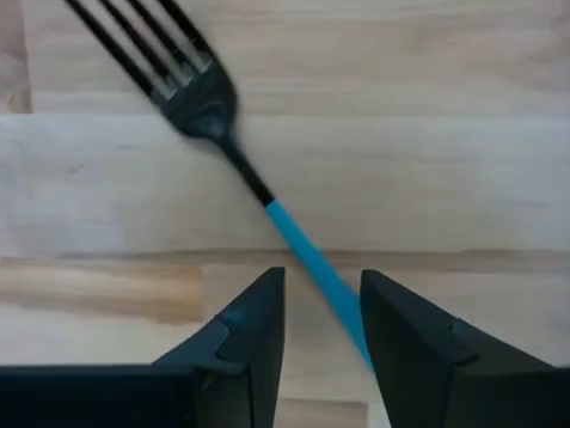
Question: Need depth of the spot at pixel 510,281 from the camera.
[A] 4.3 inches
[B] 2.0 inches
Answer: A

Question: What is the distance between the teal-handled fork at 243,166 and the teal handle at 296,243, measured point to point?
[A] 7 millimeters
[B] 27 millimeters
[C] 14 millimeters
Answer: B

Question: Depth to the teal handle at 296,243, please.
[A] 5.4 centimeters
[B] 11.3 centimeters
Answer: B

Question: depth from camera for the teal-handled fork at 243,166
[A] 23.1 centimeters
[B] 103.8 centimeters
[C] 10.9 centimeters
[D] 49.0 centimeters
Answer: C

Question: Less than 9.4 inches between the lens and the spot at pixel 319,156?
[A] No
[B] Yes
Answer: B

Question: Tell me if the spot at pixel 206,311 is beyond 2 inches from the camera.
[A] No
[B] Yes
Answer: B

